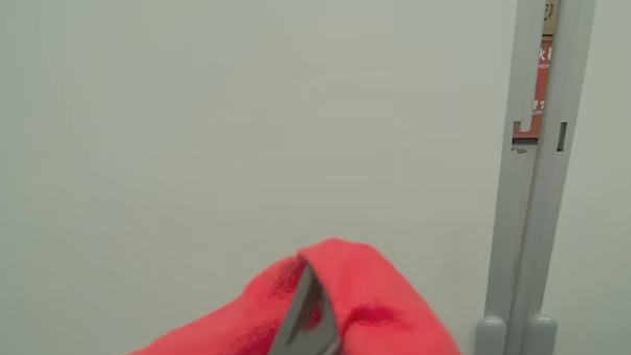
How far is it from the surface at x=223, y=107 over to the surface at x=130, y=298?
A. 18cm
B. 30cm
Answer: B
What's the camera depth reading for the surface at x=130, y=298?
A. 39cm
B. 69cm
Answer: B
the depth at the surface at x=73, y=204?
A. 149cm
B. 99cm
C. 66cm
Answer: C
